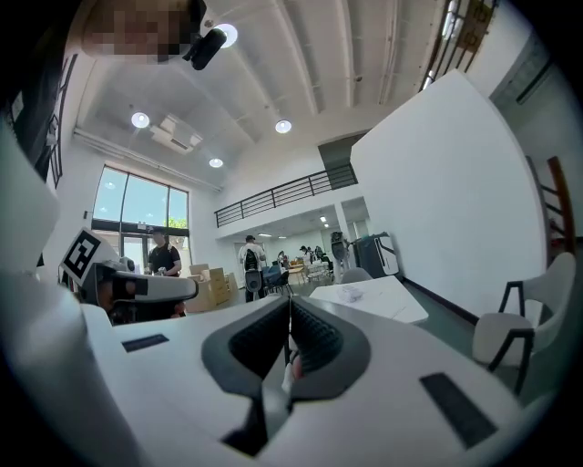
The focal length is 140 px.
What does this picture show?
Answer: A wide-angle view past a dark two-jawed gripper into a bright, high-ceilinged room with white tables, chairs, cardboard boxes and several people.
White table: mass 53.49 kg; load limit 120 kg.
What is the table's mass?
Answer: 53.49 kg
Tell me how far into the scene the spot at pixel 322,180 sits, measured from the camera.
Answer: Approximately 4.72 m.
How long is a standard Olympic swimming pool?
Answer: 50 metres
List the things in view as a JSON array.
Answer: ["gripper", "white tables", "chairs", "people", "cardboard boxes", "black and white square marker", "large windows", "balcony railing", "ceiling lights", "white partition wall"]
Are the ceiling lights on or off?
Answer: On
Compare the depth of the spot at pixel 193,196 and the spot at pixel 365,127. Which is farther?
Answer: The spot at pixel 193,196, it's more distant.
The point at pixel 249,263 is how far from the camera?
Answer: 2.87 m from the camera.
